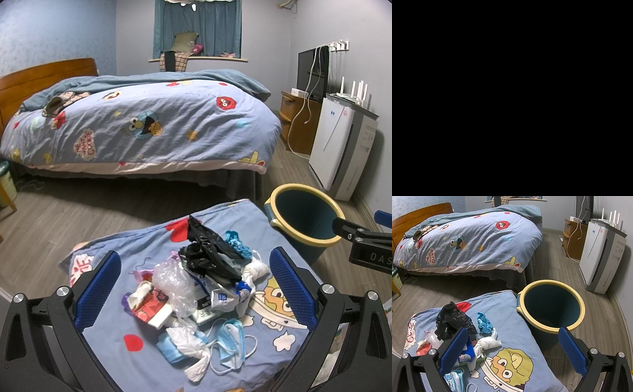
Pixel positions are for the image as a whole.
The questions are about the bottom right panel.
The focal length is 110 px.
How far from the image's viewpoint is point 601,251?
1.907ft

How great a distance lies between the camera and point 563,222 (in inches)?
87.90

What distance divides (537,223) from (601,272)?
0.619m

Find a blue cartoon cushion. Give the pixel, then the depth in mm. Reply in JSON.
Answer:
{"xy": [514, 322], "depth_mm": 373}

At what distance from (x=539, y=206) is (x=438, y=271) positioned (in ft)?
9.113

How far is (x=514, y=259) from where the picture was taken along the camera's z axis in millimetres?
450

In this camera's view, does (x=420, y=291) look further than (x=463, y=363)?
Yes

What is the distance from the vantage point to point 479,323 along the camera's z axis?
0.332 meters

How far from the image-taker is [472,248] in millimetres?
590

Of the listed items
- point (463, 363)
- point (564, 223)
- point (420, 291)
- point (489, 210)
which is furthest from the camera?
point (564, 223)

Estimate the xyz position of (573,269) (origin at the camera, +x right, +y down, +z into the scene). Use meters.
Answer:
(0.655, -0.266, 1.079)

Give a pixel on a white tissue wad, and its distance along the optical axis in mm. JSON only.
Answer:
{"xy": [489, 343], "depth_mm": 293}

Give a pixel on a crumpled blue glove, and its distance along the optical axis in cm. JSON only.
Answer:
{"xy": [483, 322], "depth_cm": 33.7}

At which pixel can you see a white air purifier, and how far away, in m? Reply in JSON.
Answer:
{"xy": [600, 257], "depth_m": 0.614}

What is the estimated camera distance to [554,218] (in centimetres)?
226.5

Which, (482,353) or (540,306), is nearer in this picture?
(482,353)

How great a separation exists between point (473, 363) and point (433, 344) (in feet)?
0.426

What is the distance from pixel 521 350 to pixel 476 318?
200mm

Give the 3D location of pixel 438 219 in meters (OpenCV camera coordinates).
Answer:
(-0.905, -0.930, 0.938)

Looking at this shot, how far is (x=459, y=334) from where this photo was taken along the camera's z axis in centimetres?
9.2

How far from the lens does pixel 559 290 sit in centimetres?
48.9

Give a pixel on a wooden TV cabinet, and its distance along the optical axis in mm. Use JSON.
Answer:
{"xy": [573, 239], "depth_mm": 1114}

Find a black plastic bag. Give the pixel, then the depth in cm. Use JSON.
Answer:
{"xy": [450, 320], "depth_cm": 25.6}
